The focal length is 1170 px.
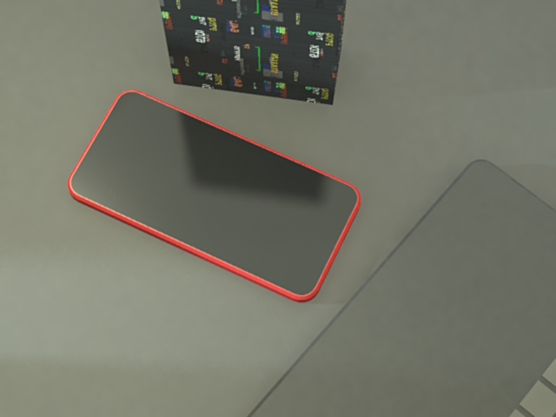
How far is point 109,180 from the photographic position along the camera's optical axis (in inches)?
24.68

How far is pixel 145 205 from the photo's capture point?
62.1 centimetres

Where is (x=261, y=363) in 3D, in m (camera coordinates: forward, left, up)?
(0.598, 0.008, -0.079)

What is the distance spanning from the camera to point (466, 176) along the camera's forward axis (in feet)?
2.05

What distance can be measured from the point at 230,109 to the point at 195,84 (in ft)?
0.08

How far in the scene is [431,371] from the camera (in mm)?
585

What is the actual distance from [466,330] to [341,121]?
13.8 centimetres

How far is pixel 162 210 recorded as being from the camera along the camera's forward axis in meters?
0.62

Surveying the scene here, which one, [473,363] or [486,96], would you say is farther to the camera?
[486,96]

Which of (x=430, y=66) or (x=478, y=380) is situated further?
(x=430, y=66)

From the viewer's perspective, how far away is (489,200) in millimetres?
619

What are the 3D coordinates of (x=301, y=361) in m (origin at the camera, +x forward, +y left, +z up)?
(0.586, -0.012, -0.077)

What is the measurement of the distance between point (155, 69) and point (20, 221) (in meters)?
0.12

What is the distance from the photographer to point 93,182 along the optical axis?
2.055ft

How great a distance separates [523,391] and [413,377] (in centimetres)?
5.5

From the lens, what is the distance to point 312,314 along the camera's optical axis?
608 millimetres

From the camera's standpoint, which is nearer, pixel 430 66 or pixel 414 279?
pixel 414 279

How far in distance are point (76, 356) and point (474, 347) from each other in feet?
0.67

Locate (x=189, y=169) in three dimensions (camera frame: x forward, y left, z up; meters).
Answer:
(0.629, 0.047, 0.021)

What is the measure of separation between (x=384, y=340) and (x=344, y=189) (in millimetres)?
86

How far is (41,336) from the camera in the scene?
1.980ft
